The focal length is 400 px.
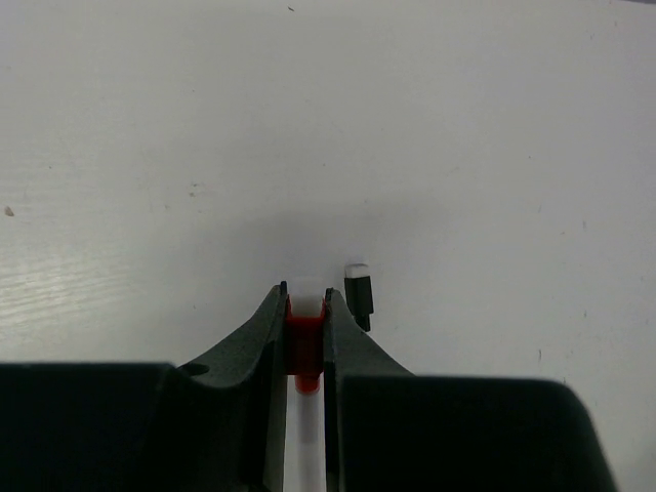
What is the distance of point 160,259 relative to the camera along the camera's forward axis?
20.8cm

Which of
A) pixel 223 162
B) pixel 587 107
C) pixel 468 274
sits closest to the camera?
pixel 223 162

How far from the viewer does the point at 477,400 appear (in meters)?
0.032

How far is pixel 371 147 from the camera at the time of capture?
0.261 metres

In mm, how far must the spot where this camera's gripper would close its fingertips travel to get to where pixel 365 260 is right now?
110

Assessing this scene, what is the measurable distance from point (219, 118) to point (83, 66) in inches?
2.73

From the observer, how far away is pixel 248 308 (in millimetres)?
224

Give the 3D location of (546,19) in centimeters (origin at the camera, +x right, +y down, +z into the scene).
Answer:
(18.7, -19.4, 33.6)

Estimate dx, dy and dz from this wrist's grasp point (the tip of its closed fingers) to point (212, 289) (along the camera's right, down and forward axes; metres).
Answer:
(-0.056, 0.004, 0.068)

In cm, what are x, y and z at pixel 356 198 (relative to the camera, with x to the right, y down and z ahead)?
(1.9, -3.2, 25.5)

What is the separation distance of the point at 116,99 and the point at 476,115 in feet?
0.789

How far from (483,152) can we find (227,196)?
0.635ft

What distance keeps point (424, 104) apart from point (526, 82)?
0.107 meters

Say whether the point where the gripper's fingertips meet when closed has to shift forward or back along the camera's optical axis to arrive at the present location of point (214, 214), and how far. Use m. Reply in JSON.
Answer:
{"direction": "forward", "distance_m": 0.070}

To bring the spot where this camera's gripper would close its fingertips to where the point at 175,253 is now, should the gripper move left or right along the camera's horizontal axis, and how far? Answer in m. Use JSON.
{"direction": "left", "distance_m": 0.073}

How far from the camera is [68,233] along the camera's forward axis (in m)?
0.192

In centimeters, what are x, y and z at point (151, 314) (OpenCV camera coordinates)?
(-9.0, 3.4, 20.4)

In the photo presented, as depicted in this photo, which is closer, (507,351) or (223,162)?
(223,162)

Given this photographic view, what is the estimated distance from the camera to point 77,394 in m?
0.033

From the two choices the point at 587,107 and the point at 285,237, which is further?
the point at 587,107

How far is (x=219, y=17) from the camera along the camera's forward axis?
8.93 inches

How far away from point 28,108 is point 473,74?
0.929 ft

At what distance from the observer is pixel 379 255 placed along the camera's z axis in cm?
25.9

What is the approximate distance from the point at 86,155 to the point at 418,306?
0.212 meters

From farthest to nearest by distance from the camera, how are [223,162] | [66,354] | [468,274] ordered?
[468,274]
[223,162]
[66,354]

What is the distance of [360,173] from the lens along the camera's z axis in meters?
0.257

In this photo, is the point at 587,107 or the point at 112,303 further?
the point at 587,107
